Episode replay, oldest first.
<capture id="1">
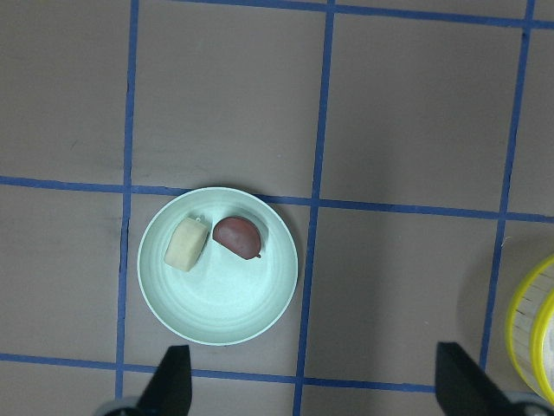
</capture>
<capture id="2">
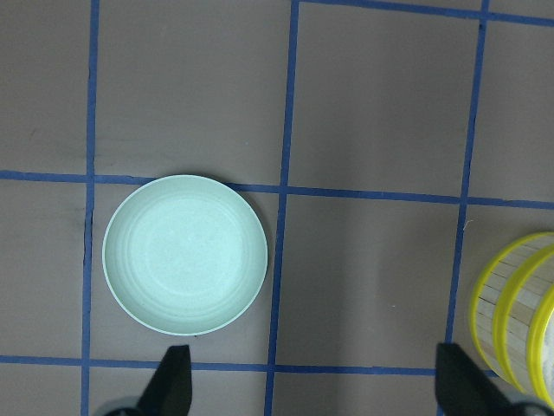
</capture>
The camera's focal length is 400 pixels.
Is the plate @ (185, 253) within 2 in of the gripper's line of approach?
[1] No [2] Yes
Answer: 1
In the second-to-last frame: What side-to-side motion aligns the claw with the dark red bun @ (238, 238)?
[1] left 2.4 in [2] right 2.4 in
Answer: 1
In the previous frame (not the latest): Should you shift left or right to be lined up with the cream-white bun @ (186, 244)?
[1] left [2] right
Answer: 1
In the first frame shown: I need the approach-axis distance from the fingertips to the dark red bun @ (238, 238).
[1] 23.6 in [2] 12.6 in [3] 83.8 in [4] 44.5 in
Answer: 2
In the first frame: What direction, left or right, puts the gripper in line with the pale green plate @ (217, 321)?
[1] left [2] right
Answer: 1
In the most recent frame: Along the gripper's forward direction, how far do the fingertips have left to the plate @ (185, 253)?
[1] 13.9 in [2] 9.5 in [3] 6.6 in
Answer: 1
